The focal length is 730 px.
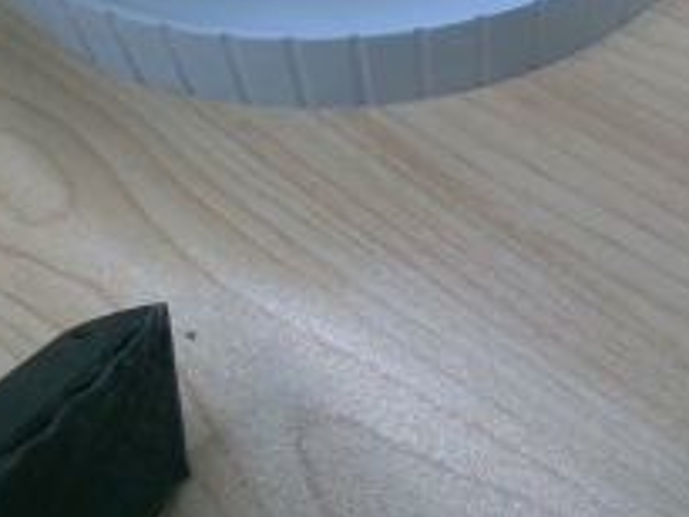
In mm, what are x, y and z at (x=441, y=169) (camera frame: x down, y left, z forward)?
(-14, -16, 118)

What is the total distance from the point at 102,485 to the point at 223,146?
2.67 inches

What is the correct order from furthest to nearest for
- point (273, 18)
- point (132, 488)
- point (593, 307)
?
point (273, 18) > point (593, 307) > point (132, 488)

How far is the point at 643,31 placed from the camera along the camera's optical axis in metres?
0.13

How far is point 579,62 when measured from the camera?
12.6 cm

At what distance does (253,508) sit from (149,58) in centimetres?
7.6

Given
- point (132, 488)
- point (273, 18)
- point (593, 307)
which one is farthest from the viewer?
point (273, 18)

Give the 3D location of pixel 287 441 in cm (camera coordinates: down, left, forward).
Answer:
(2.5, 0.7, 9.9)

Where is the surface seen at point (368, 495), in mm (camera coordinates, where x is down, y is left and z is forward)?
(31, -3, 94)

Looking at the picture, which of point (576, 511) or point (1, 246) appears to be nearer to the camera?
point (576, 511)

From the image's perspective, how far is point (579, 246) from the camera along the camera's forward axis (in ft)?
0.35

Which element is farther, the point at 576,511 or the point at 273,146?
the point at 273,146

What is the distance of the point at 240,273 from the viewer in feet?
0.37

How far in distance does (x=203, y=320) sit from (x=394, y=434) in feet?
0.11

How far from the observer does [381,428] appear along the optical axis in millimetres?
98

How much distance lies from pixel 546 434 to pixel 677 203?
0.143ft

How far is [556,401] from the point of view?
0.10m

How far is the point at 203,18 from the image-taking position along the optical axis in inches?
4.78

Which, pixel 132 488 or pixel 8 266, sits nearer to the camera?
pixel 132 488

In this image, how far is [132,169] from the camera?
12.6 cm

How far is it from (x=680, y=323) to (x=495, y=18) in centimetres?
5.6

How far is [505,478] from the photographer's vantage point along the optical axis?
9.2 cm
